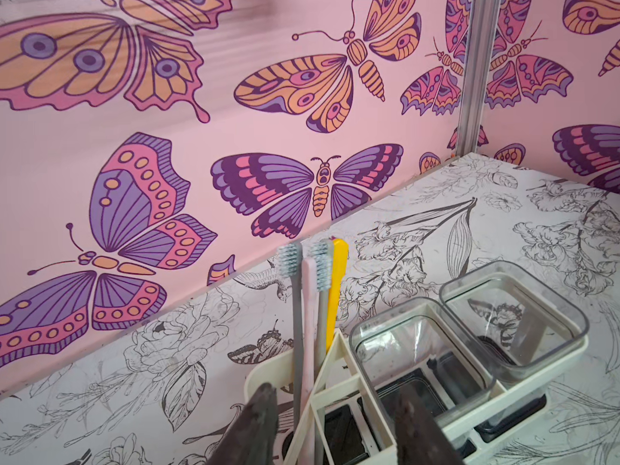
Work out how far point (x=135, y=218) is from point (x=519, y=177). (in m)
0.648 m

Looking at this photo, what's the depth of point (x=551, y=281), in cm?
33.5 cm

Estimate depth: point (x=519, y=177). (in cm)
52.7 cm

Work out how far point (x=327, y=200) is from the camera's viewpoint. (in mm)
538 mm

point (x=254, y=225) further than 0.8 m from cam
No

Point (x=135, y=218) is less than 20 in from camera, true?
Yes

